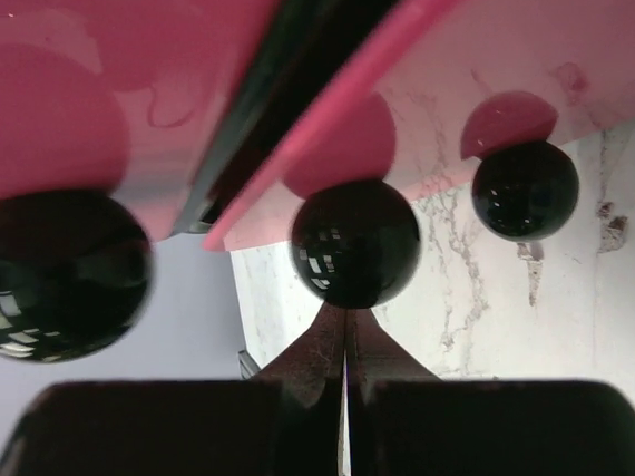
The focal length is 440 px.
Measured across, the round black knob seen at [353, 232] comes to 0.031 m.
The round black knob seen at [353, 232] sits 0.098 m from the camera.
